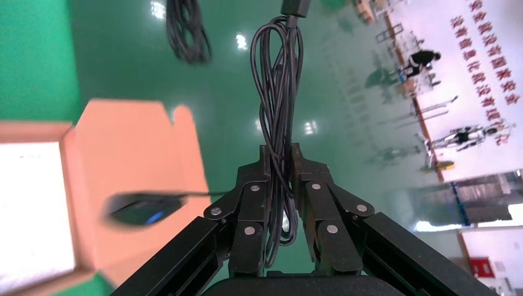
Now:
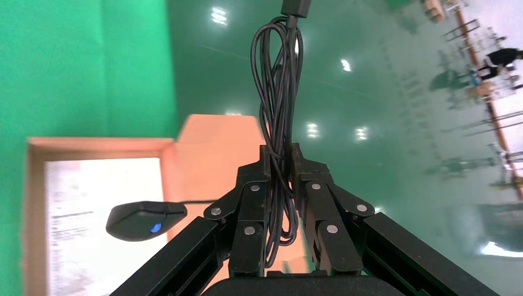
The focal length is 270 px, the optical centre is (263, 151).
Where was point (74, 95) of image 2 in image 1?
out of view
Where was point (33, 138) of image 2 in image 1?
out of view
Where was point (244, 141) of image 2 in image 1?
[153, 128]
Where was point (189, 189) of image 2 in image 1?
[93, 177]
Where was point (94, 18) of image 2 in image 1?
out of view
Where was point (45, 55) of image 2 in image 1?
out of view
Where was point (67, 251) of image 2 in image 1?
out of view
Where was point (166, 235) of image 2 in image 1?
[68, 224]
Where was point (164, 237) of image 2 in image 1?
[66, 226]
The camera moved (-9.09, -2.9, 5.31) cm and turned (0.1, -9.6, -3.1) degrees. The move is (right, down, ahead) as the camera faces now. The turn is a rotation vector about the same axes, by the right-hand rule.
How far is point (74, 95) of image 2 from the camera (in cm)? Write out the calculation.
In image 1: out of view, so can't triangulate
Depth by eye: about 39.8 cm
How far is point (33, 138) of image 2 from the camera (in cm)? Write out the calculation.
In image 1: out of view, so can't triangulate
Depth by eye: about 34.2 cm
